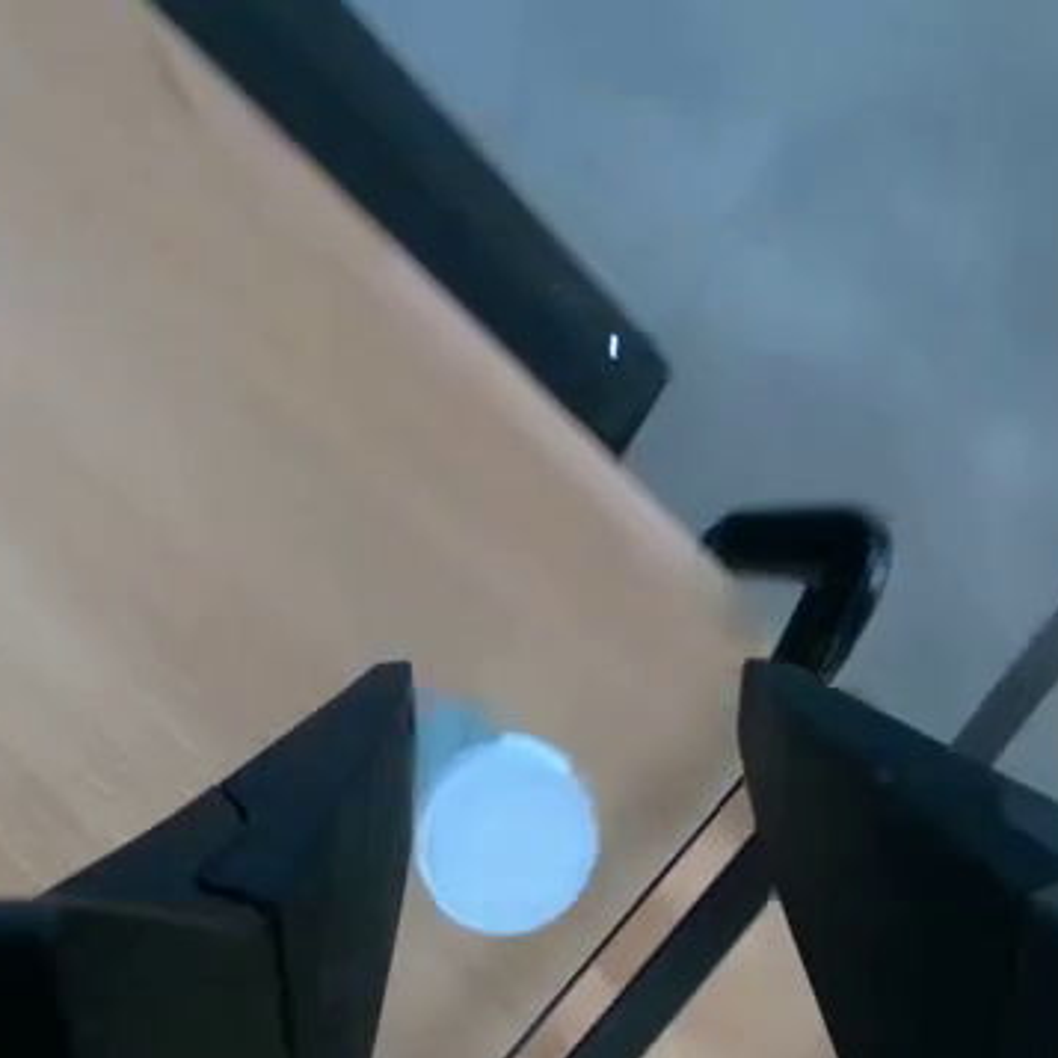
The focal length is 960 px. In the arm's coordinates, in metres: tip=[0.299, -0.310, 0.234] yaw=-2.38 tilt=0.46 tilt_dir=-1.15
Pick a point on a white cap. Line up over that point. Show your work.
White cap: pixel (505, 816)
Where the gripper would land: (482, 654)
Offset right in the image ~ -0.006 m, ignoring height (the point only appears right of the landing spot because of the viewpoint)
Offset up in the image ~ -0.019 m
Image right, in the arm's axes = (cos(yaw), sin(yaw)) = (cos(-2.38), sin(-2.38)) = (-0.724, -0.690)
Image up, in the arm's axes = (-sin(yaw), cos(yaw)) = (0.690, -0.724)
Move = offset right * image right + offset up * image up = -0.006 * (-0.724, -0.690) + (-0.019) * (0.690, -0.724) = (-0.009, 0.018) m
Target = tip + move = (0.299, -0.310) + (-0.009, 0.018) = (0.290, -0.292) m
Distance to move = sqrt((-0.009)**2 + 0.018**2) = 0.02012 m
Already lined up (within 0.02 m)? 0.02012 >= 0.02, so no
